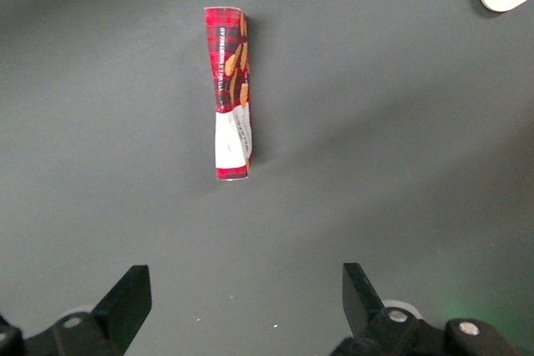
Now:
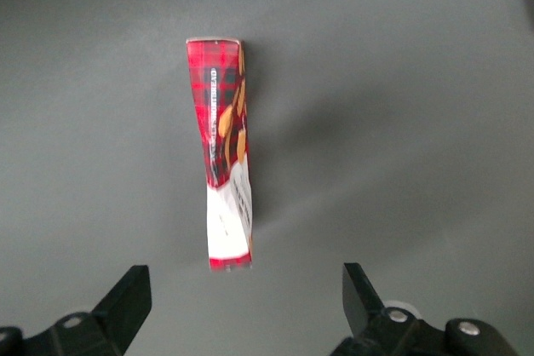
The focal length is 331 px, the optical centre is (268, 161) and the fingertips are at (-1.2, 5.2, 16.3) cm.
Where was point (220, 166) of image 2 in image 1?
[226, 97]
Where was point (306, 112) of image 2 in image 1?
[294, 73]
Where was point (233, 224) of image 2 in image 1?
[234, 141]
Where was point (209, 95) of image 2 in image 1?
[218, 45]
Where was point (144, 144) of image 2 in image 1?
[172, 93]
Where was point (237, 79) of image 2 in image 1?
[239, 36]
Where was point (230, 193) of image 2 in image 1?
[232, 119]
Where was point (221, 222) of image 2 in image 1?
[225, 138]
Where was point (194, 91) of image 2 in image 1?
[209, 43]
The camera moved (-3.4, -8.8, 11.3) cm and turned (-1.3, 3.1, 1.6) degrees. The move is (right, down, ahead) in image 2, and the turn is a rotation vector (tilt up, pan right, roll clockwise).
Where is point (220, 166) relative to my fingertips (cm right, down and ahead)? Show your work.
Match in image 1: (226, 97)
Lens distortion: small
With the camera's turn undone = (226, 97) rotated by (1.3, -3.1, -1.6) degrees = (206, 90)
Shift in y = 90 − 166 = -76 px
Pixels from centre = 90 − 161 = -71 px
Depth = (focal length × move down − pixels from centre × move ahead) ÷ shift = (331 × (-8.8) − (-71) × 11.3) ÷ (-76) = (-2912.8 − (-802.3)) ÷ (-76) = -2110.5 ÷ (-76) = 27.8 cm
Right of the camera = (x − centre x) × depth ÷ focal length = (220 − 268) × 27.8 ÷ 331 = -4.0 cm
Down from the camera = (y − centre y) × depth ÷ focal length = (166 − 161) × 27.8 ÷ 331 = 0.4 cm
Offset = (right, down, depth) − fingertips = (-4.0, 0.4, 27.8) − (-1.2, 5.2, 16.3) = (-2.8, -4.8, 11.5) cm
If I closed now, would that point be between the fingertips? no
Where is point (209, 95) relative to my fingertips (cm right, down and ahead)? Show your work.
Match in image 1: (218, 45)
Lens distortion: small
With the camera's turn undone = (218, 45) rotated by (1.3, -3.1, -1.6) degrees = (196, 37)
Shift in y = 37 − 95 = -58 px
Pixels from centre = 37 − 161 = -124 px
Depth = (focal length × move down − pixels from centre × move ahead) ÷ shift = (331 × (-8.8) − (-124) × 11.3) ÷ (-58) = (-2912.8 − (-1401.2)) ÷ (-58) = -1511.6 ÷ (-58) = 26.1 cm
Right of the camera = (x − centre x) × depth ÷ focal length = (209 − 268) × 26.1 ÷ 331 = -4.7 cm
Down from the camera = (y − centre y) × depth ÷ focal length = (95 − 161) × 26.1 ÷ 331 = -5.2 cm
Offset = (right, down, depth) − fingertips = (-4.7, -5.2, 26.1) − (-1.2, 5.2, 16.3) = (-3.5, -10.4, 9.8) cm
If I closed now, would that point be between the fingertips? no
